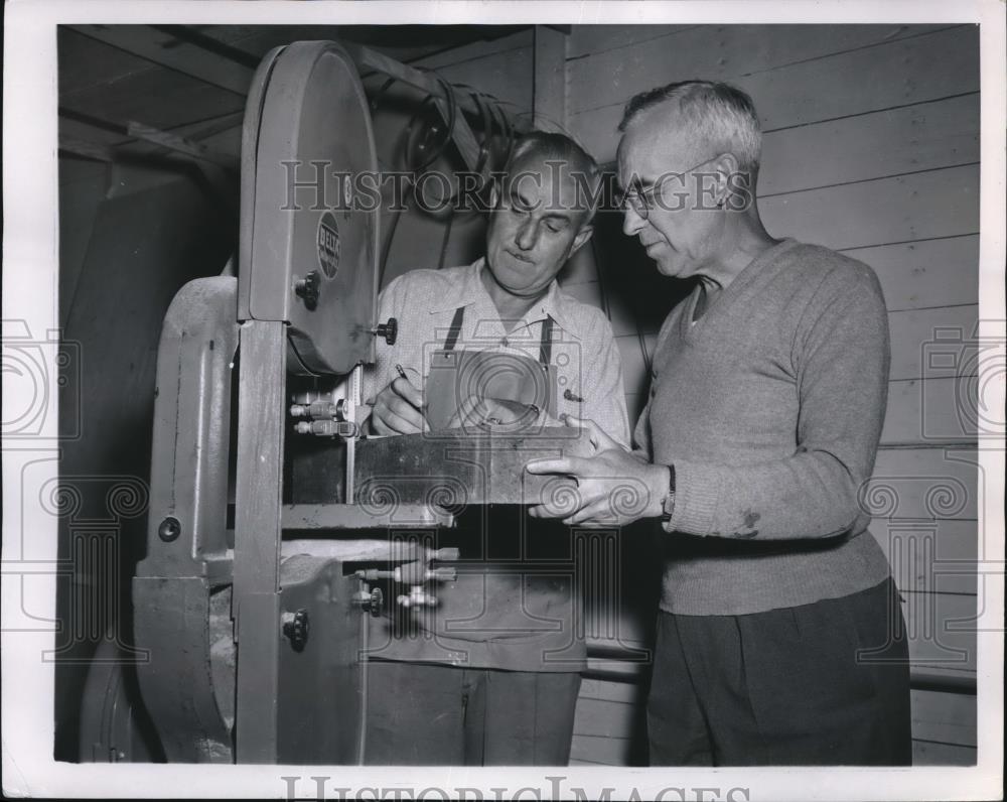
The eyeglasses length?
Somewhere around 0.15 metres.
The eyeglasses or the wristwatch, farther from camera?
It's the eyeglasses.
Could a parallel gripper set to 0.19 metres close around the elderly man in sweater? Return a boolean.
false
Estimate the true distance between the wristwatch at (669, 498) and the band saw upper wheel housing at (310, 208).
About 0.50 metres apart.
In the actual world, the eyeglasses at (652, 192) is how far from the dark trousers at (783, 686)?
It comes to 0.65 metres.
